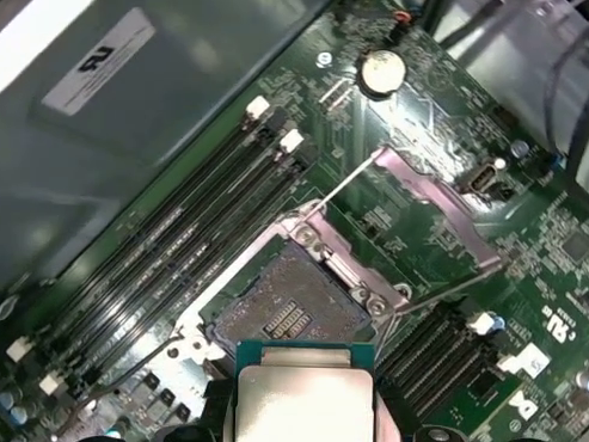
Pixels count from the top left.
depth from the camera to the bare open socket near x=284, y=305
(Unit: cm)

approx. 21.9 centimetres

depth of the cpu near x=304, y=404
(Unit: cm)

approx. 15.0 centimetres

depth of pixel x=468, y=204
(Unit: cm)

approx. 22.5 centimetres

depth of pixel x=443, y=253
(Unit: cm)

approx. 22.4 centimetres

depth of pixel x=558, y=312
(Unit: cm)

approx. 22.7 centimetres

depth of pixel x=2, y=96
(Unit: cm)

approx. 7.1 centimetres

